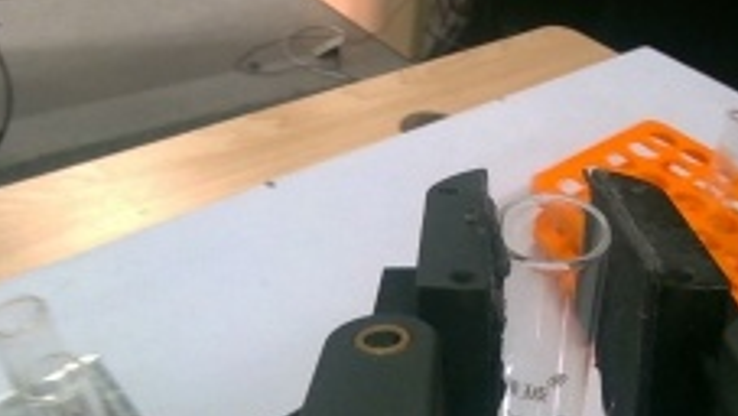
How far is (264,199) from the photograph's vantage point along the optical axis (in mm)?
422

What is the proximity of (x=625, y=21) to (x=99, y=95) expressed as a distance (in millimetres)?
1235

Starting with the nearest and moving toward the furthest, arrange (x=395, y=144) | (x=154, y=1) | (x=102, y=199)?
(x=102, y=199)
(x=395, y=144)
(x=154, y=1)

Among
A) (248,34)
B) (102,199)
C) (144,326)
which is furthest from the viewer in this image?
(248,34)

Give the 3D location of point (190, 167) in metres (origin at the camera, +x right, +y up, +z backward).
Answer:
(-0.113, 0.026, -0.476)

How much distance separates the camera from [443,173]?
1.488 ft

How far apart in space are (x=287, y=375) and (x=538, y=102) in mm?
312

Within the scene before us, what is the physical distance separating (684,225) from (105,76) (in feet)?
6.374

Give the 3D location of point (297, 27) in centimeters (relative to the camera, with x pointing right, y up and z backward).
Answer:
(-20.4, 54.0, -217.7)

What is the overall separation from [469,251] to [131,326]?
0.947 ft

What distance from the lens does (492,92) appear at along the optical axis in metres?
0.581

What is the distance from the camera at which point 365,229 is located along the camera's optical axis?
15.94 inches

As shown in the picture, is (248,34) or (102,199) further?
(248,34)

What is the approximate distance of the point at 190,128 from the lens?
1.708 m

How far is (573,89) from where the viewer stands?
21.83 inches

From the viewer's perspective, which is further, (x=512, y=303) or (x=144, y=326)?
(x=144, y=326)

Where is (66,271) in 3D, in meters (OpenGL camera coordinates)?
(-0.146, -0.031, -0.369)

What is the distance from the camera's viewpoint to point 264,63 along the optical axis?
1979 millimetres

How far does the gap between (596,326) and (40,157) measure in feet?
5.458

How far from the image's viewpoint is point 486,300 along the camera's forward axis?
0.256 feet

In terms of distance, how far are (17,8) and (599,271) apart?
2360 millimetres

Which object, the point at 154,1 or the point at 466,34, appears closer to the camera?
the point at 466,34

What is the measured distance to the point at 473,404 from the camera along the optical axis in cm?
8.2
